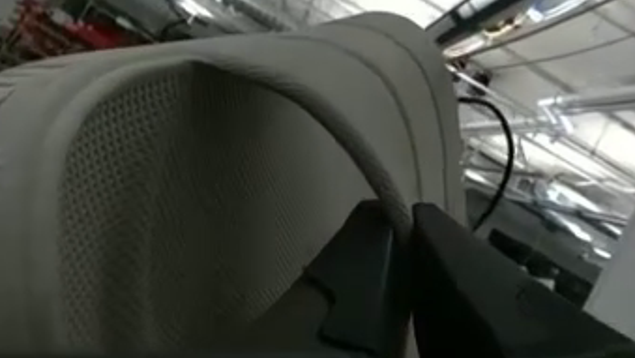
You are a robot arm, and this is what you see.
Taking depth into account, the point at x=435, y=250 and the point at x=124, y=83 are 5.6 centimetres apart.
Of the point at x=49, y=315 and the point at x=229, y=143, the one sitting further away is the point at x=229, y=143.
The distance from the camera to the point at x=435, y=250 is 8.4 centimetres.
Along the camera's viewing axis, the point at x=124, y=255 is 10.7 centimetres out.
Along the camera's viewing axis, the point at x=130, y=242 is 10.8 centimetres out.
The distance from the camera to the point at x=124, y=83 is 9.8 centimetres.
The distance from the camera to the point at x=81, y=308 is 10.0 centimetres.
